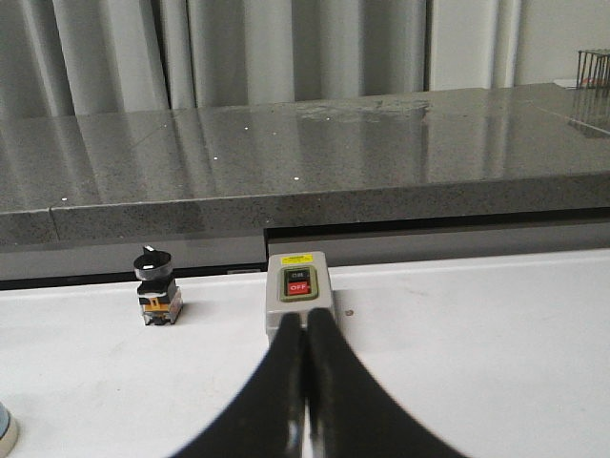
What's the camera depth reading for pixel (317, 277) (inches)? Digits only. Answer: 16.6
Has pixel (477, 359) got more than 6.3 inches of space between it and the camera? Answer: yes
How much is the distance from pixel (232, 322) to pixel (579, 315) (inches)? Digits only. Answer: 12.5
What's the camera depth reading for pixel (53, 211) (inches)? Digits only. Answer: 19.9
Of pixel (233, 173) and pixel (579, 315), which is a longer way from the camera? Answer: pixel (233, 173)
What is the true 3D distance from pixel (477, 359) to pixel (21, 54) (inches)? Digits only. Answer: 45.0
